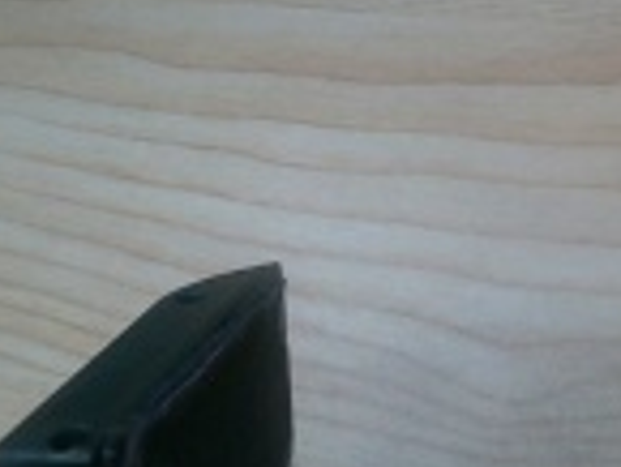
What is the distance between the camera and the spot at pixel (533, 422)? 122 mm
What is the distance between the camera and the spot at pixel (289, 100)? 180 mm
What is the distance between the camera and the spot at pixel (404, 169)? 159 mm
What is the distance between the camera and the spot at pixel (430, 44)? 177 mm
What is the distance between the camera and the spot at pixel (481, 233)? 145 mm
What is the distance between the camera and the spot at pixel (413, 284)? 143 mm
